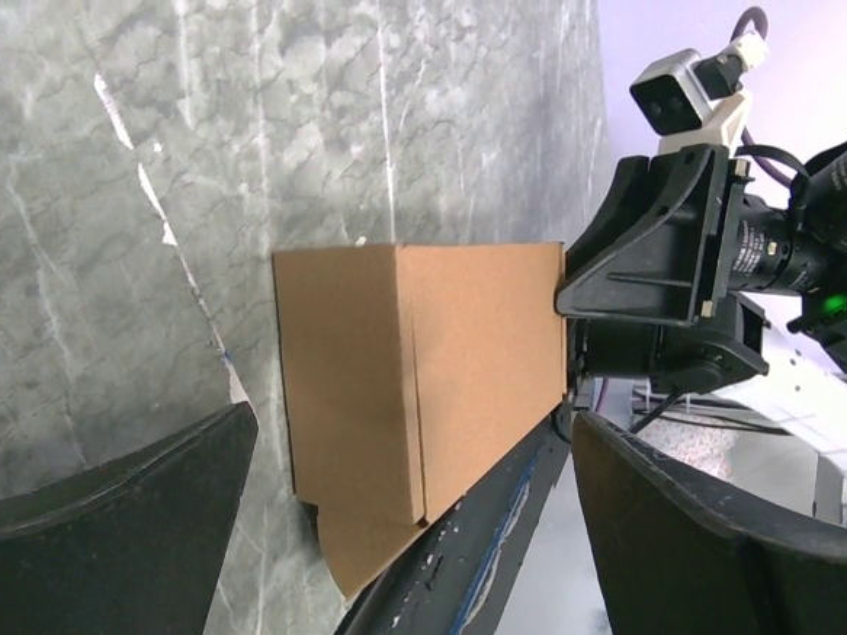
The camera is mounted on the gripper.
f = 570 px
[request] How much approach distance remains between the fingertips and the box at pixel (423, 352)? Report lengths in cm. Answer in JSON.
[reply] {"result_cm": 3.8}
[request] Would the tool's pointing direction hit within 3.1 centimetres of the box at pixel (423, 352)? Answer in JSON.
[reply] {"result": true}
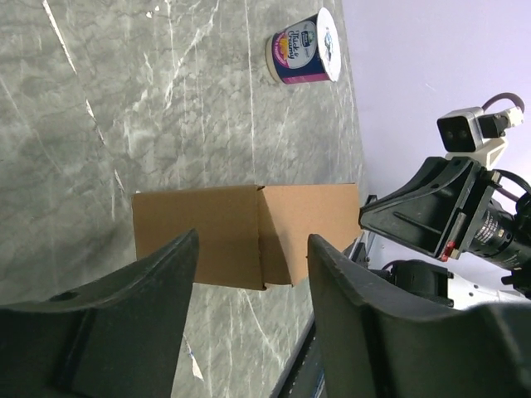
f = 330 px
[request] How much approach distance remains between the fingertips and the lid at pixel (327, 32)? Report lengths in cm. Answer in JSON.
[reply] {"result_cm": 26.7}
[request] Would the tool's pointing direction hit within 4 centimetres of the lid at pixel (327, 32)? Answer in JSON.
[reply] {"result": false}
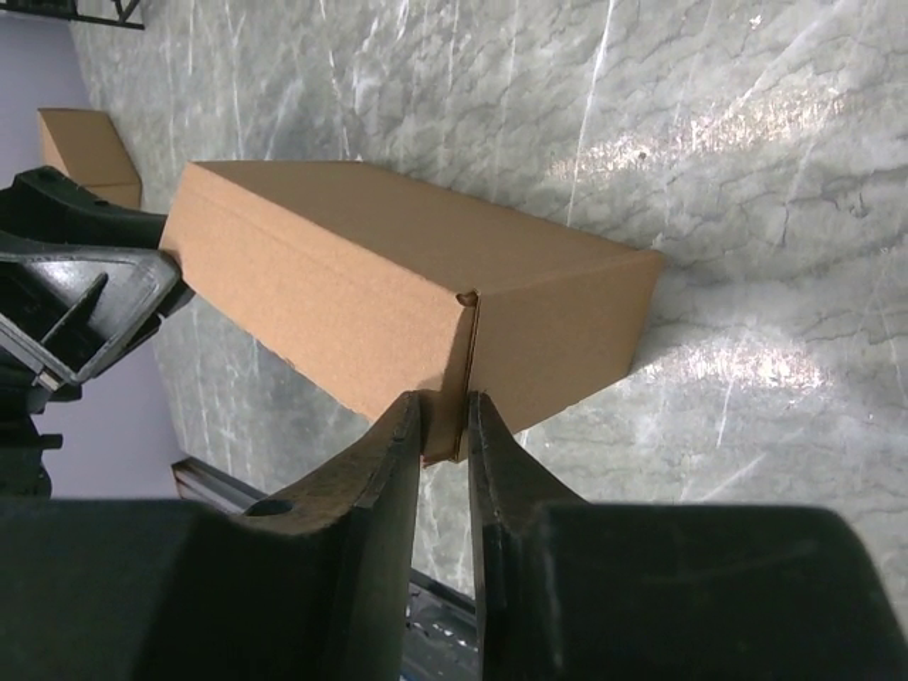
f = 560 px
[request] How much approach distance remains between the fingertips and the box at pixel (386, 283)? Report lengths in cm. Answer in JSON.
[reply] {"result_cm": 2.6}
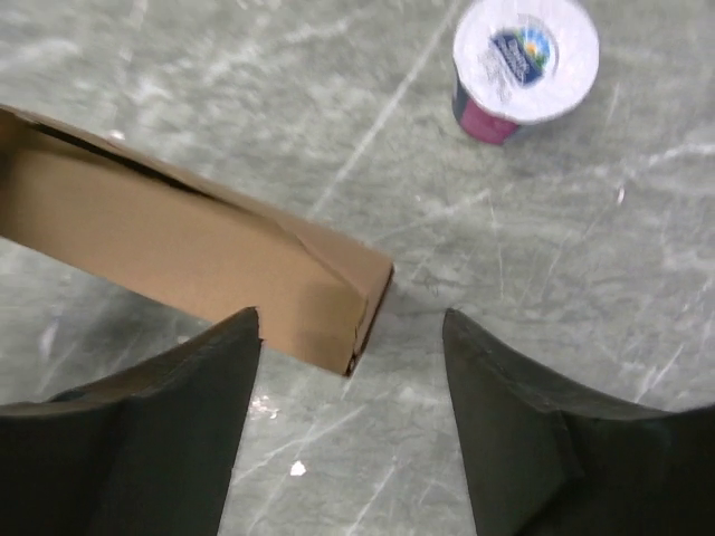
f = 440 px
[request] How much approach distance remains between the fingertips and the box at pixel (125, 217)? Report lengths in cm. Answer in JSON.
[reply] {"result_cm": 5.6}
